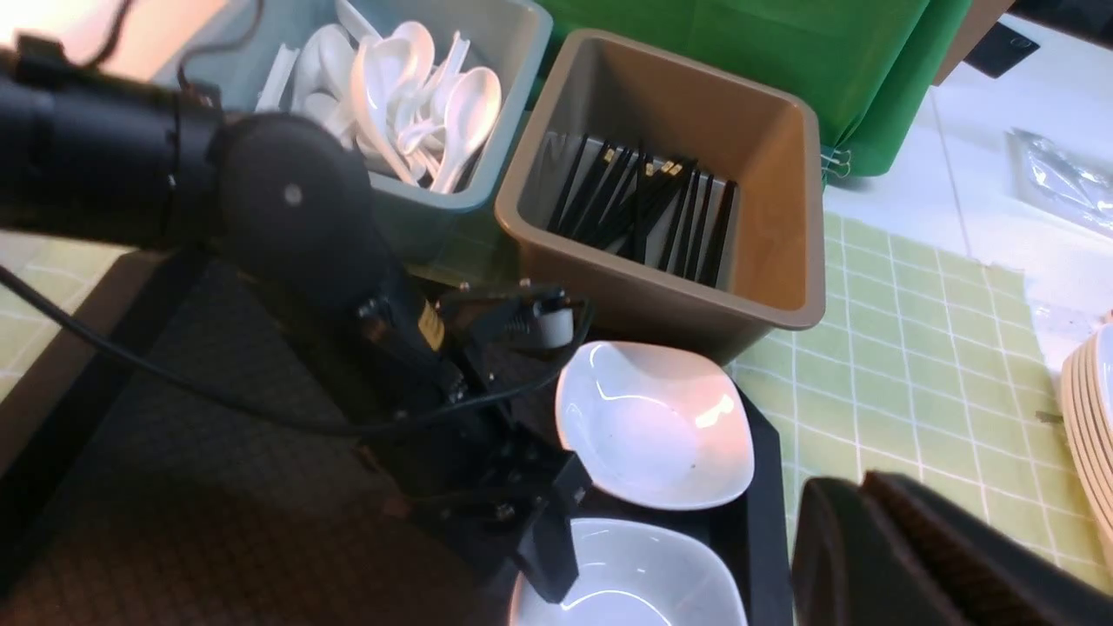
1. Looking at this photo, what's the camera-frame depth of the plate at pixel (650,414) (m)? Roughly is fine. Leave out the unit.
0.53
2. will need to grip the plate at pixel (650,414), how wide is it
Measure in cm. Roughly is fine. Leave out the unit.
13
